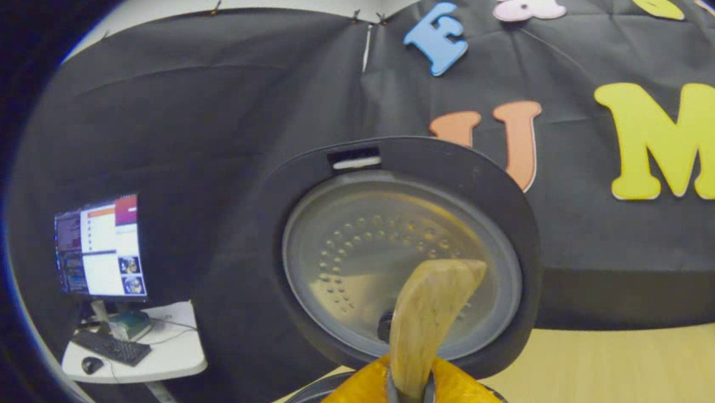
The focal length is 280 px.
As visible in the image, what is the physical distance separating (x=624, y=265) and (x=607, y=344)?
0.682ft

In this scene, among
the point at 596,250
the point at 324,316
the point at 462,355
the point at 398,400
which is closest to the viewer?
the point at 398,400

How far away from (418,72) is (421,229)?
948 mm

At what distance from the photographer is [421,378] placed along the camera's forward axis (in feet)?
0.298

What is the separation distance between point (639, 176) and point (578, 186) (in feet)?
0.540

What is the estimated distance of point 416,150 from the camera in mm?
141

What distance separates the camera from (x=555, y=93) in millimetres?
516

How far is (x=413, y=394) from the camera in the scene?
88 mm

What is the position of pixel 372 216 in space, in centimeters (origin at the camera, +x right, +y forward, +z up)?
(0.9, 17.1, -1.1)

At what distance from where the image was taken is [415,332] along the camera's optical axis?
93 millimetres

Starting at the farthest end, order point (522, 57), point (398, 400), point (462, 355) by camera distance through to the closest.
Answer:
point (522, 57)
point (462, 355)
point (398, 400)

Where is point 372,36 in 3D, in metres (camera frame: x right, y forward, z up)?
(0.020, 1.163, 0.968)

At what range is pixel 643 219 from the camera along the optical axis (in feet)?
1.099

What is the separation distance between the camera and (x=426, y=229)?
0.533 ft

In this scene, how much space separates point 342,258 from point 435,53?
0.972 metres

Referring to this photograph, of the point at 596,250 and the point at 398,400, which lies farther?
the point at 596,250

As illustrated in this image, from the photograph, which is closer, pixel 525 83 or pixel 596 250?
pixel 596 250

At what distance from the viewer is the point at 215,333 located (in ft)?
2.434

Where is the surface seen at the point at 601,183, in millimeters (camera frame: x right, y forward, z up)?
(530, 426, 69)

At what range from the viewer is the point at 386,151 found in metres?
0.145

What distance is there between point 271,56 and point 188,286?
0.992 m

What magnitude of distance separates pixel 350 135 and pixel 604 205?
0.941 m

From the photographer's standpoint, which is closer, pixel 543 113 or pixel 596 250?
pixel 596 250
